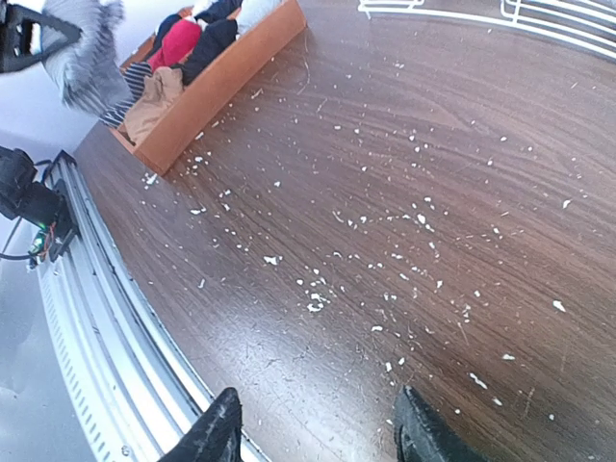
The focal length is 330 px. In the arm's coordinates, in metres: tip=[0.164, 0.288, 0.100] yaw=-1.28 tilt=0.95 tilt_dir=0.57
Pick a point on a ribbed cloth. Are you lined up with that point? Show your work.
Ribbed cloth: at (84, 71)
Spot straight below the gripper: (377, 395)
Error right in the picture ~ -0.211 m
Error up in the picture ~ 0.248 m
Picture right, in the arm's axes = (cos(yaw), sin(yaw)) = (cos(-1.28), sin(-1.28)) = (0.287, -0.958)
Picture up, in the arm's axes = (-sin(yaw), cos(yaw)) = (0.958, 0.287)
Move = error right * picture right + error up * picture up = -0.211 * (0.287, -0.958) + 0.248 * (0.958, 0.287) = (0.177, 0.273) m
Goal = tip + move = (0.164, 0.288) + (0.177, 0.273) = (0.341, 0.561) m
Length of the move = sqrt(0.177**2 + 0.273**2) = 0.325 m
Lined up (within 0.02 m)? 0.325 >= 0.02, so no
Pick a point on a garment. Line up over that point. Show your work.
Garment: at (218, 34)
Spot straight below the gripper: (377, 395)
Error right in the picture ~ -0.123 m
Error up in the picture ~ 0.352 m
Picture right, in the arm's axes = (cos(yaw), sin(yaw)) = (cos(-1.28), sin(-1.28)) = (0.287, -0.958)
Picture up, in the arm's axes = (-sin(yaw), cos(yaw)) = (0.958, 0.287)
Move = error right * picture right + error up * picture up = -0.123 * (0.287, -0.958) + 0.352 * (0.958, 0.287) = (0.302, 0.219) m
Goal = tip + move = (0.164, 0.288) + (0.302, 0.219) = (0.466, 0.507) m
Length of the move = sqrt(0.302**2 + 0.219**2) = 0.373 m
Lined up already (within 0.02 m)? 0.373 >= 0.02, so no
